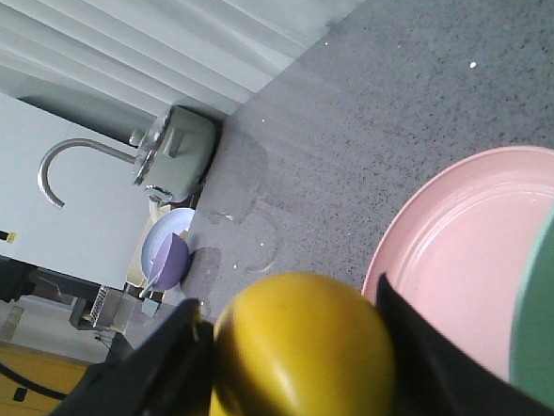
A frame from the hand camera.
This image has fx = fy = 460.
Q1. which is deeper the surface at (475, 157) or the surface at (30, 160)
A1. the surface at (30, 160)

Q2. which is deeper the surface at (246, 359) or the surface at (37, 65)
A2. the surface at (37, 65)

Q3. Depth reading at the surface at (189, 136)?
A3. 102.8 cm

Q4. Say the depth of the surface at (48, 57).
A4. 99.5 cm

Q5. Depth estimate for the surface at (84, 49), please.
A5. 92.5 cm

